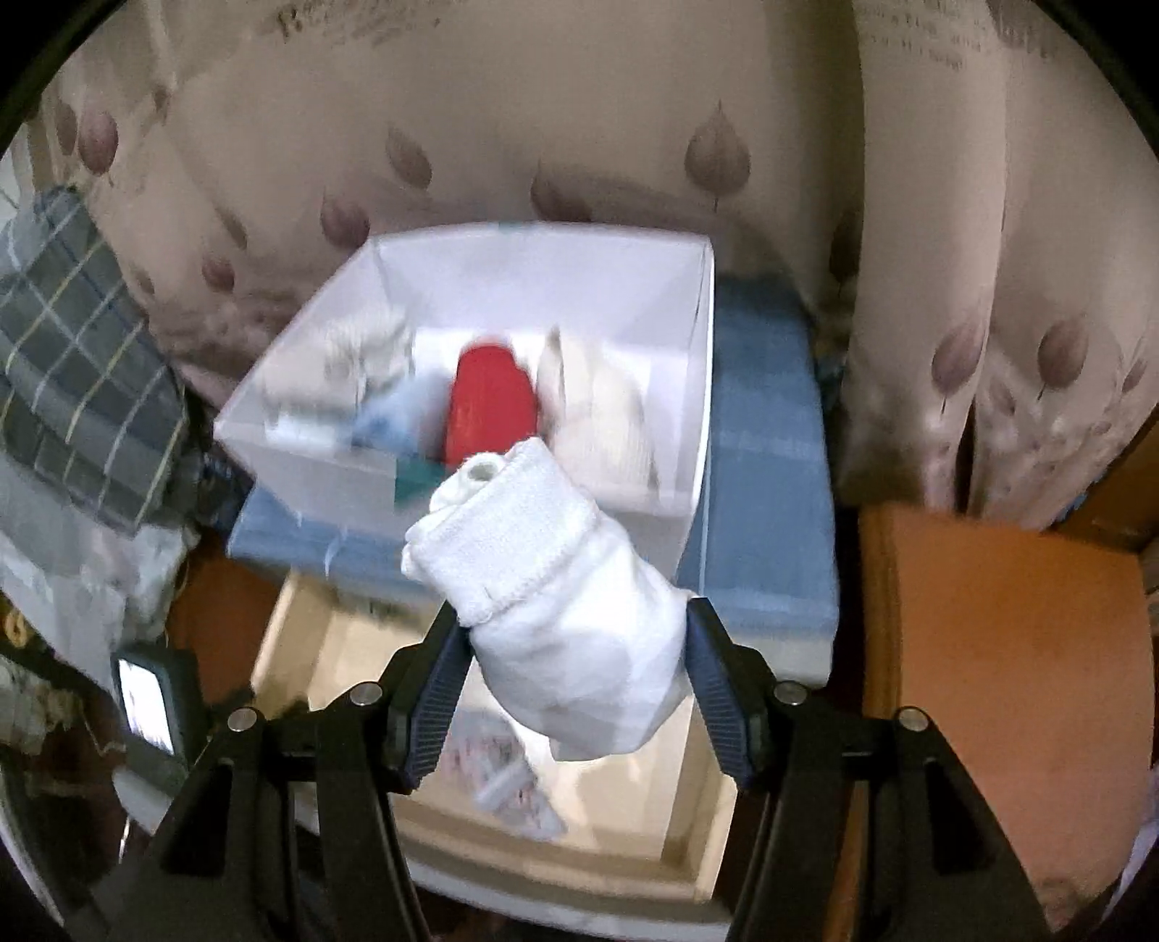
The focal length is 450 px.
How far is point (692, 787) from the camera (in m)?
0.30
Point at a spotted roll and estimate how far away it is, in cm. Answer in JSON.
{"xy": [506, 782], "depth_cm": 28.9}
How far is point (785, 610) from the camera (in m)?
0.24
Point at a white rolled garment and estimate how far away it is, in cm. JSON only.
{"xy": [550, 580], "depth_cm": 9.9}
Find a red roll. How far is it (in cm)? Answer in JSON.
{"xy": [489, 399], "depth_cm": 25.3}
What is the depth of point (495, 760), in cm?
29.8
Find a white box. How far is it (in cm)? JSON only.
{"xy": [681, 305], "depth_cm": 33.1}
